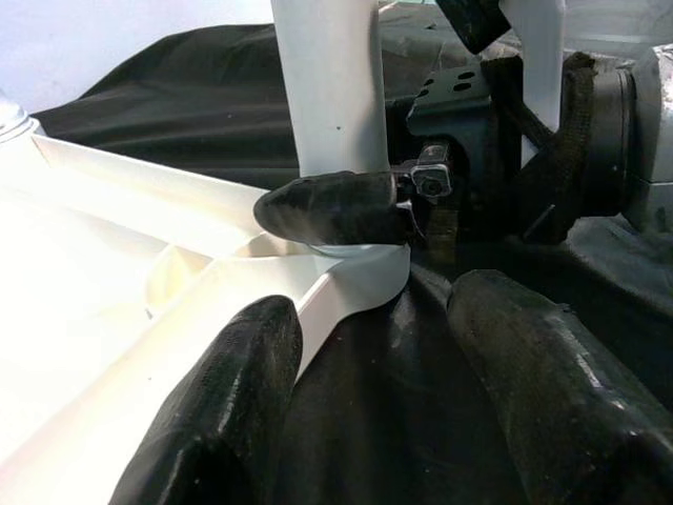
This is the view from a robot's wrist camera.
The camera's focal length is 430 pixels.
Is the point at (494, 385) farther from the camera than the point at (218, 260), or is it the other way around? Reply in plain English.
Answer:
Of the point at (494, 385) and the point at (218, 260), the one sitting further away is the point at (218, 260).
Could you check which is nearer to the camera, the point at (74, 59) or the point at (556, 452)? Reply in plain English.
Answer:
Of the point at (74, 59) and the point at (556, 452), the one in front from the camera's view is the point at (556, 452).
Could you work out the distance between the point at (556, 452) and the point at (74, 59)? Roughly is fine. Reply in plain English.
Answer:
Straight-line distance, the point at (556, 452) to the point at (74, 59): 558 mm.
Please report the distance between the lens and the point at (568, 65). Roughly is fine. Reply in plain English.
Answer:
In this image, the depth of the point at (568, 65) is roughly 117 mm.
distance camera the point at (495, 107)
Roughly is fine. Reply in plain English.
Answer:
The point at (495, 107) is at a depth of 120 mm.
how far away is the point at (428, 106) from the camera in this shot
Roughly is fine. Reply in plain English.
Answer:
The depth of the point at (428, 106) is 130 mm.
